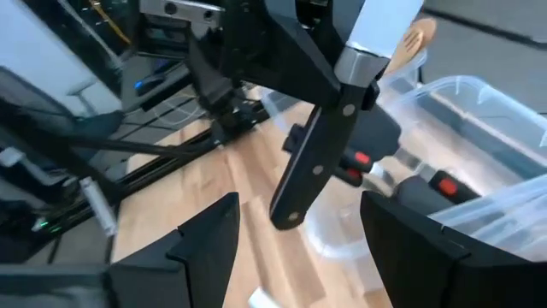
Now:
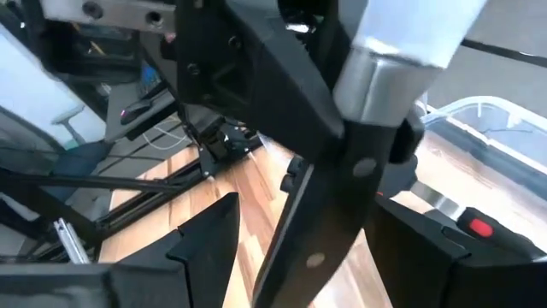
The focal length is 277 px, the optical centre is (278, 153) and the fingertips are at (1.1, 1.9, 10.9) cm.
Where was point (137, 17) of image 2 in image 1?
[198, 14]
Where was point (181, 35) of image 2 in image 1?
[229, 28]
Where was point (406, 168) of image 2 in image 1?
[390, 136]
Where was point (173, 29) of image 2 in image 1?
[217, 23]
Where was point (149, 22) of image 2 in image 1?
[204, 18]
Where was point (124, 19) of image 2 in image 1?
[189, 15]
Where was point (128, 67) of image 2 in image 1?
[184, 48]
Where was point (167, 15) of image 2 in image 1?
[215, 14]
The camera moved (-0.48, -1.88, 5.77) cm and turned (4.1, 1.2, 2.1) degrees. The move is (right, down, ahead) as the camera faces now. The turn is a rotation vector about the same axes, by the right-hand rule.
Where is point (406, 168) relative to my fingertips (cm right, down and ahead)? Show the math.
Match in image 1: (390, 136)
Lens distortion: small
Without the rotation = (390, 136) rotated by (-4.1, -1.2, -2.1) degrees = (383, 152)
Disparity in x = 383 − 406 = -23 px
Pixels from centre = 383 − 278 = 105 px
Depth = (focal length × move right − pixels from centre × move ahead) ÷ disparity = (277 × (-0.48) − 105 × 5.77) ÷ (-23) = (-132.96 − 605.85) ÷ (-23) = -738.81 ÷ (-23) = 32.1 cm
Right of the camera = (x − centre x) × depth ÷ focal length = (406 − 278) × 32.1 ÷ 277 = 14.8 cm
Down from the camera = (y − centre y) × depth ÷ focal length = (168 − 153) × 32.1 ÷ 277 = 1.7 cm
From the fingertips = (right, down, depth) − fingertips = (14.8, 1.7, 32.1) − (1.1, 1.9, 10.9) = (13.7, -0.2, 21.2) cm
Is that point where the fingertips would close? no
